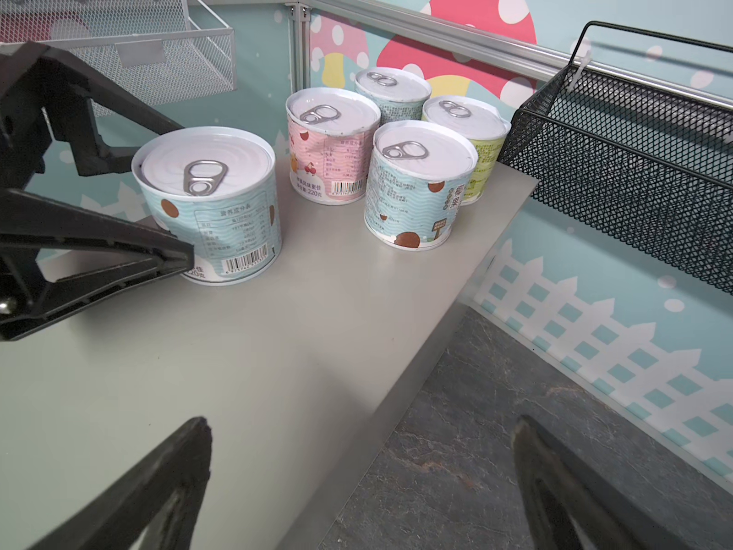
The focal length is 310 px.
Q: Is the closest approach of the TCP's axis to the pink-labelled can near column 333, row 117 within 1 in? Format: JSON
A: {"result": false}
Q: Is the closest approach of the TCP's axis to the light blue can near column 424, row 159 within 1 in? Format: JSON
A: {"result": false}
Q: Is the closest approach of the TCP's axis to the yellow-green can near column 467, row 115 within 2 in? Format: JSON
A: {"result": false}
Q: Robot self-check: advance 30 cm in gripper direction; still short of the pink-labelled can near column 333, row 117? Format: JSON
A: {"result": false}
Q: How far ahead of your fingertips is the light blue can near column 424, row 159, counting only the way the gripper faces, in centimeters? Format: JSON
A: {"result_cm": 15.7}
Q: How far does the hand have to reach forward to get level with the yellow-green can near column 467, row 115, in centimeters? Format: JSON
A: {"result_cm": 22.8}
